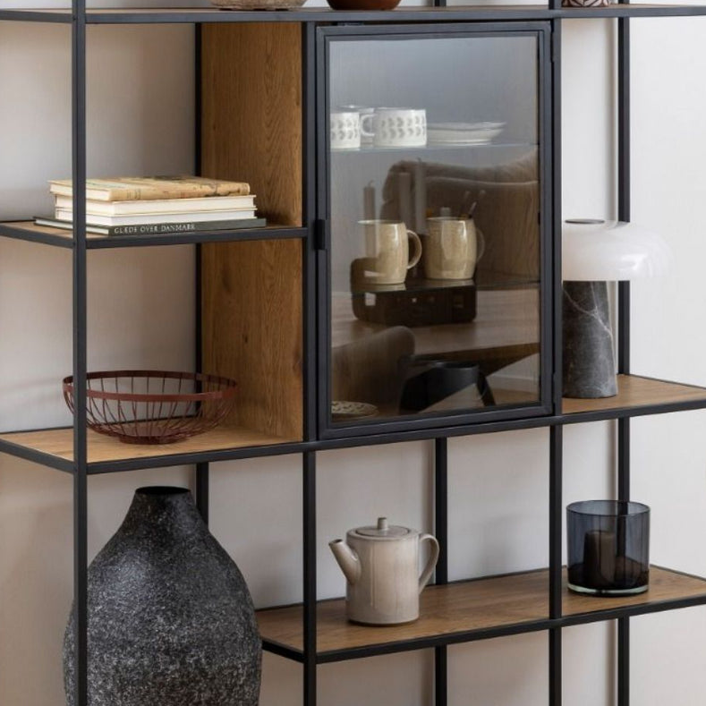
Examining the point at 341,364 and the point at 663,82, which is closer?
the point at 341,364

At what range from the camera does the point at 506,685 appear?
6.25 m

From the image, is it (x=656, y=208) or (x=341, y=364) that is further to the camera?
(x=656, y=208)

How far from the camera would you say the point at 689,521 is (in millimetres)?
6597

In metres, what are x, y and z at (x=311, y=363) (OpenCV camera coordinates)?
(-0.07, 0.02, 5.14)

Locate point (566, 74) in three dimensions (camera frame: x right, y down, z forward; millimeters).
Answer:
(430, -560, 6201)

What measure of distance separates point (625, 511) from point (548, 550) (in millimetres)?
189

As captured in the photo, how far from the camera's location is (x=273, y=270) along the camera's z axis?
5250 mm

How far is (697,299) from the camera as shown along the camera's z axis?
653 cm

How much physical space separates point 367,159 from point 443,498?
1.00 meters

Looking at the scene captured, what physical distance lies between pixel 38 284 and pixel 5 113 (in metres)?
0.31

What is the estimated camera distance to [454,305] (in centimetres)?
544

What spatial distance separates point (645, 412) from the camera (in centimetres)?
581

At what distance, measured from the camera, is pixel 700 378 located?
6568 millimetres

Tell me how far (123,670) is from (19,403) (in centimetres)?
60

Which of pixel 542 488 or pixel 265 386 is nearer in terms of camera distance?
pixel 265 386

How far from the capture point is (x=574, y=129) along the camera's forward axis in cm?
623

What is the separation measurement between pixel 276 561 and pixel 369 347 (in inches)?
26.0

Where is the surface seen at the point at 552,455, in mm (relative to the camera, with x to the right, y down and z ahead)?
(368, 190, 5697)

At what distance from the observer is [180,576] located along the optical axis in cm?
506

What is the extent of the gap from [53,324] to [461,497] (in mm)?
1090
